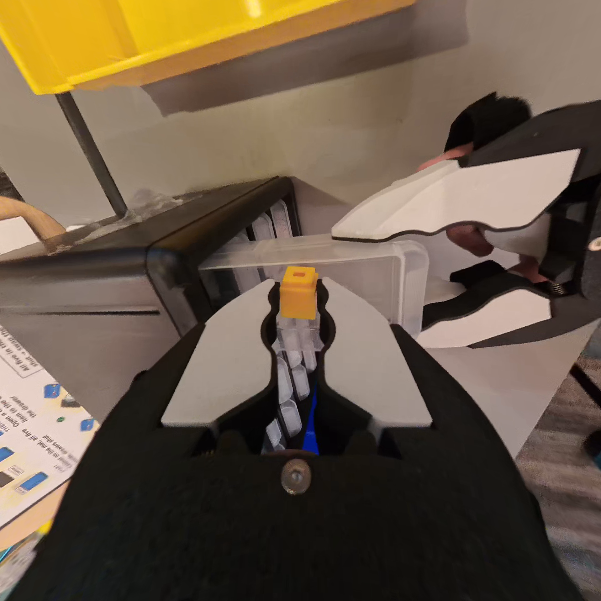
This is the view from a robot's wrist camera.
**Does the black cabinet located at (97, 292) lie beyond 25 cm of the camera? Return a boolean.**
false

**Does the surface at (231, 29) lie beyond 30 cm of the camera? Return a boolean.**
false

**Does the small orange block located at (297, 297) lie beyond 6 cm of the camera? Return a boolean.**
true

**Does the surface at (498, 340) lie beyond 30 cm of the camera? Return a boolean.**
false

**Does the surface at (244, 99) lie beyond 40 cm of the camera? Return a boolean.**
false

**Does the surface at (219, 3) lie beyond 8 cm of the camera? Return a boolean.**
true

